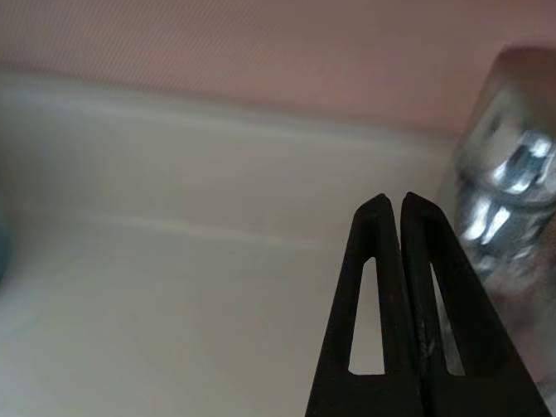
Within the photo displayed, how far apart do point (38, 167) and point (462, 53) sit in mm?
231

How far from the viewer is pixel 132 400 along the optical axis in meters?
0.263

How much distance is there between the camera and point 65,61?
0.277m

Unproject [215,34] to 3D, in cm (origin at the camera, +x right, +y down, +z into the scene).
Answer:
(-2.8, -7.9, 25.6)

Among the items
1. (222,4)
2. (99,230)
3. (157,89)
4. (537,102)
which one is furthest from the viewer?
(99,230)

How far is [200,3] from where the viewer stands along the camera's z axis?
0.247 m

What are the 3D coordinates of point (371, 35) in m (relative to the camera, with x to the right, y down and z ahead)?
(0.043, -0.079, 0.244)

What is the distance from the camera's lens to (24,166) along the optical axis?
0.311 meters

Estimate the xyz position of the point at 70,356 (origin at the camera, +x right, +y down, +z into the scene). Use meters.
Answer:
(-0.102, 0.074, 0.277)

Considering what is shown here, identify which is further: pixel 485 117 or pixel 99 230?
pixel 99 230

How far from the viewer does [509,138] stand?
0.153 metres

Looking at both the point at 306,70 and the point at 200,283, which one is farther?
the point at 200,283

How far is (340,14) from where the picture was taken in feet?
0.788

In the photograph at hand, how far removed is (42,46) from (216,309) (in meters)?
0.154

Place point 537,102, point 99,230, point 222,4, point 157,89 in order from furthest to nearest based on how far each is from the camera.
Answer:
point 99,230, point 157,89, point 222,4, point 537,102

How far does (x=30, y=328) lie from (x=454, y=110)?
0.793ft

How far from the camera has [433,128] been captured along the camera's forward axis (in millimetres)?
271

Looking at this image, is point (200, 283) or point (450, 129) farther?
point (200, 283)

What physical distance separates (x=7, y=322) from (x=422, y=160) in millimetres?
229

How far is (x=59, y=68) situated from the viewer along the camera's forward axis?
0.922 feet

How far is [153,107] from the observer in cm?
28.3

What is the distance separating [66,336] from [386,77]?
0.677 feet

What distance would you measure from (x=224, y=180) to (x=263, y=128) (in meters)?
0.040
